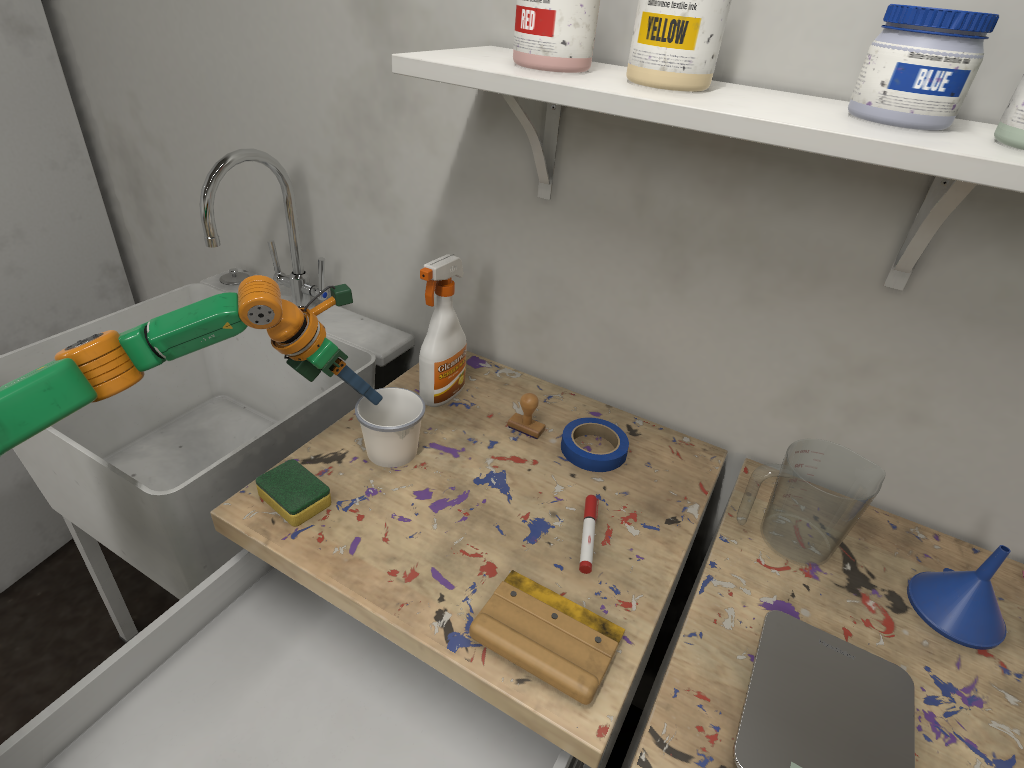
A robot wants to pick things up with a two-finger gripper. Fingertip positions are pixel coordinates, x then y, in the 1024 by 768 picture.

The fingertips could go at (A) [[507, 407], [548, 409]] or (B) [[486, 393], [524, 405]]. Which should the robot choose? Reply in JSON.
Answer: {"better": "A", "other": "finger_hits_object"}

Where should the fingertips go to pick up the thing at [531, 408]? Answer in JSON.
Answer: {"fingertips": [[511, 404], [543, 419]]}

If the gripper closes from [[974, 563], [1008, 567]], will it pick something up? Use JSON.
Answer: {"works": true}

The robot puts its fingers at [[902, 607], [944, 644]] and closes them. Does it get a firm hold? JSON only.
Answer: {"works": false, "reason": "misses"}

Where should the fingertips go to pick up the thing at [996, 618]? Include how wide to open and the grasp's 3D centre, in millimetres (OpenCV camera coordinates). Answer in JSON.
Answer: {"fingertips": [[967, 539], [997, 593]], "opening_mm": 85, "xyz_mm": [589, 228, 748]}

